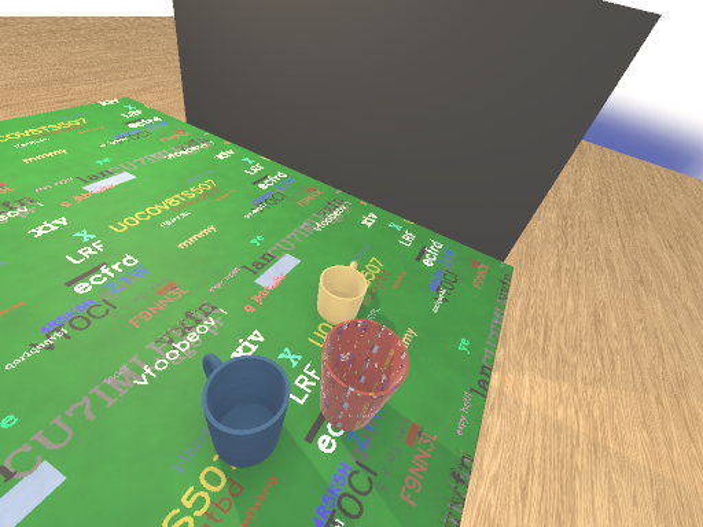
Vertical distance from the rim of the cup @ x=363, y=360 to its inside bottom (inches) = 4
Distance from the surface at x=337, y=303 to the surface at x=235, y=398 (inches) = 7
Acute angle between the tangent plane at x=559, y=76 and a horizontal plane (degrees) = 90
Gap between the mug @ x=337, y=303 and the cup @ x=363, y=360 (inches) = 3
